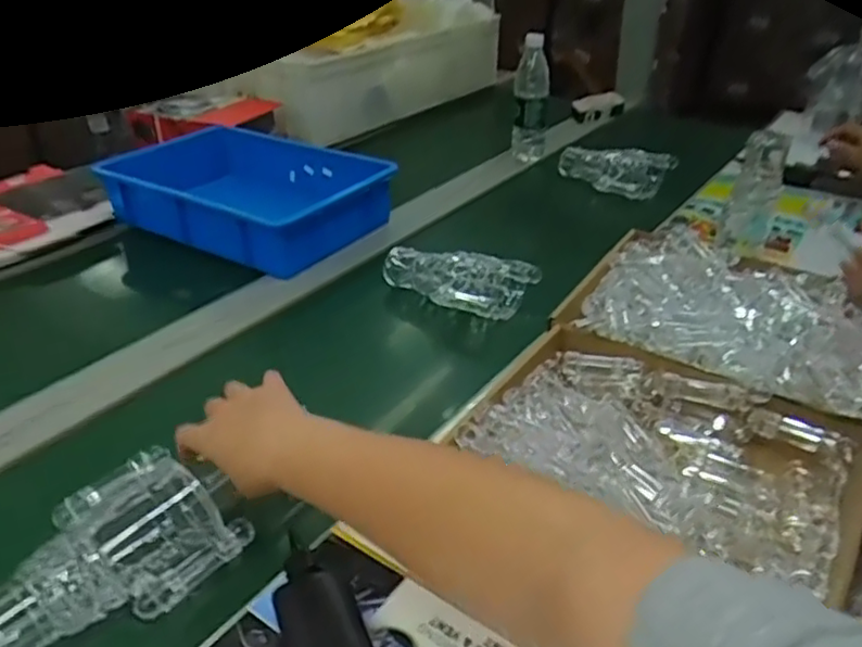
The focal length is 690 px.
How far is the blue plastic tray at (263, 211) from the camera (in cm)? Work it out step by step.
Endpoints: (95, 164), (382, 225)
True span ≈ 46.4 cm
Span in the image = sqrt((382 - 95)^2 + (225 - 164)^2) = 293 px
Depth = focal length * true span / span in the image = 690 * 46.4 / 293 = 109.3 cm
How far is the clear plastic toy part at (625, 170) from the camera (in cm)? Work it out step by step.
Endpoints: (558, 162), (664, 178)
True span ≈ 19.2 cm
Span in the image = sqrt((664 - 558)^2 + (178 - 162)^2) = 107 px
Depth = focal length * true span / span in the image = 690 * 19.2 / 107 = 123.8 cm
